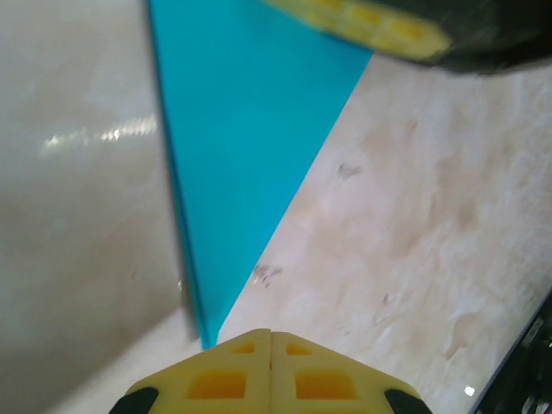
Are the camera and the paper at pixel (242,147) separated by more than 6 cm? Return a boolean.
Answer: True
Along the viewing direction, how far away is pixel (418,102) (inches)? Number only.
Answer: 7
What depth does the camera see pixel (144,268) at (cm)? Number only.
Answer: 10
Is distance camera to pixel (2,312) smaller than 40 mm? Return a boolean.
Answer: False
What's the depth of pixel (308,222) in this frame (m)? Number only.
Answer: 0.14
